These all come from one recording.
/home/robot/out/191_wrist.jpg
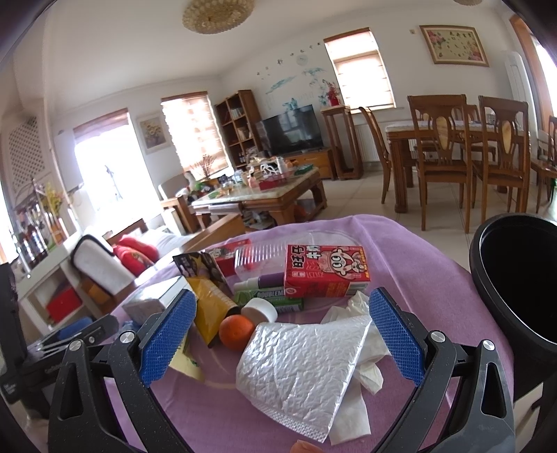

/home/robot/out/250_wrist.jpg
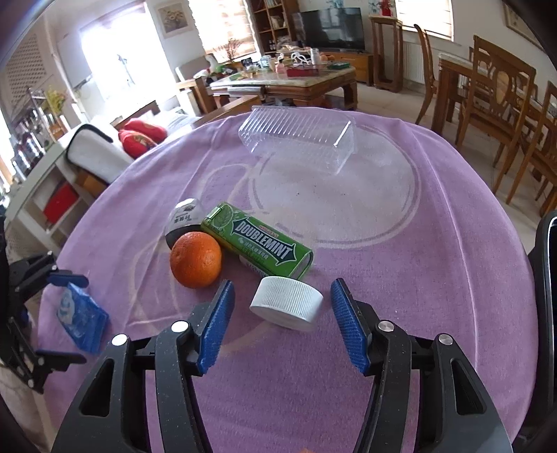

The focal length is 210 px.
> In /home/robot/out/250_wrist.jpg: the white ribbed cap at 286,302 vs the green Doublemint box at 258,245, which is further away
The green Doublemint box, by depth.
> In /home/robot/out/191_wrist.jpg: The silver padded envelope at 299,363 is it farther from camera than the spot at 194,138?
no
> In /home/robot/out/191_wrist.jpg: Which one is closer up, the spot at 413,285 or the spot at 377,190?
The spot at 413,285 is closer to the camera.
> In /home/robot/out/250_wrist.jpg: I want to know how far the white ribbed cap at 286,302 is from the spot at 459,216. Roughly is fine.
Straight line: 15 centimeters.
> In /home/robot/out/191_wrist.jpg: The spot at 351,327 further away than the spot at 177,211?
no
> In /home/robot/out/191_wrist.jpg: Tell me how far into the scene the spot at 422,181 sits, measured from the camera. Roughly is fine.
Close to 124 centimeters.
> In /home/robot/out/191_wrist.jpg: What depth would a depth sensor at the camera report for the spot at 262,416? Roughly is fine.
Close to 12 centimeters.
